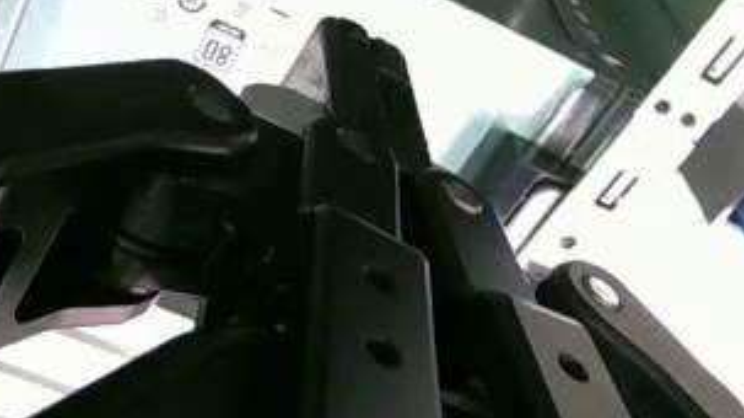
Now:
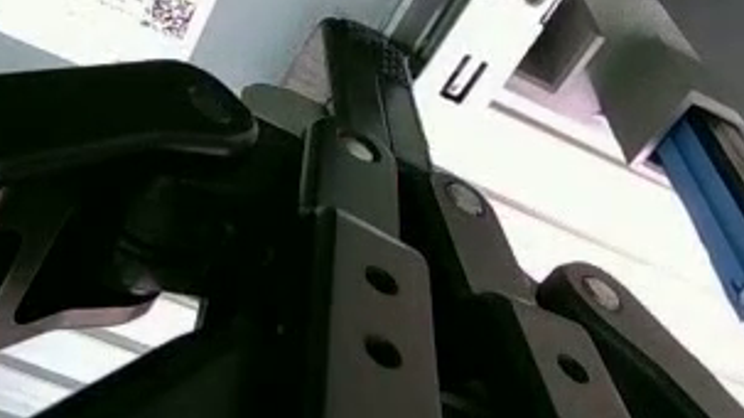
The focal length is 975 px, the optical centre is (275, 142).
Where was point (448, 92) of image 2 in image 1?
[602, 201]
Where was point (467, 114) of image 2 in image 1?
[616, 219]
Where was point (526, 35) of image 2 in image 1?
[678, 153]
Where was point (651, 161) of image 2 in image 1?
[732, 221]
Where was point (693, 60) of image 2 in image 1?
out of view
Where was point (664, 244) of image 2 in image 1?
[729, 291]
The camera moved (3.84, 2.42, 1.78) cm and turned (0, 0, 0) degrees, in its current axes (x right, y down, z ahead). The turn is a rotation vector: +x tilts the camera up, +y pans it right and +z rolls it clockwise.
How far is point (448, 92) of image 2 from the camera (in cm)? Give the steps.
In image 1: (602, 201)
Lens distortion: small
Without the rotation = (602, 201) rotated by (0, 0, 0) degrees = (602, 201)
Shift in x = 602 − 448 = 154 px
Pixels from centre = 602 − 275 = 327 px
Depth = (focal length × move right − pixels from centre × move ahead) ÷ shift = (975 × 3.84 − 327 × 1.78) ÷ 154 = (3744 − 582.06) ÷ 154 = 3161.94 ÷ 154 = 20.5 cm
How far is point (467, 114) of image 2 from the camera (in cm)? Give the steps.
In image 1: (616, 219)
Lens distortion: small
Without the rotation = (616, 219) rotated by (0, 0, 0) degrees = (616, 219)
Shift in x = 616 − 467 = 149 px
Pixels from centre = 616 − 275 = 341 px
Depth = (focal length × move right − pixels from centre × move ahead) ÷ shift = (975 × 3.84 − 341 × 1.78) ÷ 149 = (3744 − 606.98) ÷ 149 = 3137.02 ÷ 149 = 21.1 cm
